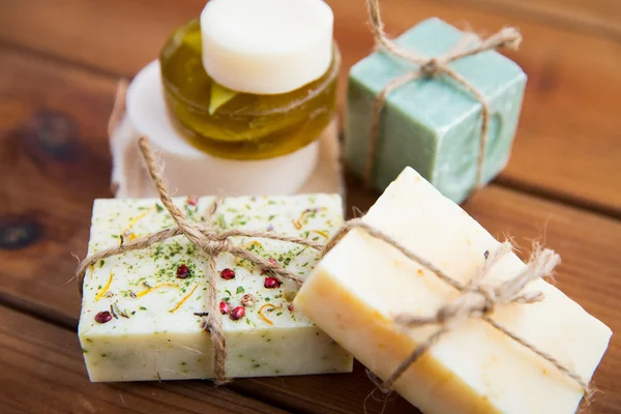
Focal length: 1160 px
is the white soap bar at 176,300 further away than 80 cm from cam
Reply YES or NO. NO
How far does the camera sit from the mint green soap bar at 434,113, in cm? 40.1 cm
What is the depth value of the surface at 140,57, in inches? 19.1 in
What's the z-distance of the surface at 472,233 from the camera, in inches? 14.4 in
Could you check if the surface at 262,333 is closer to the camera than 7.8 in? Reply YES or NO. NO
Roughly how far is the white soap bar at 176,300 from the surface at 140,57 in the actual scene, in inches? 6.1 in
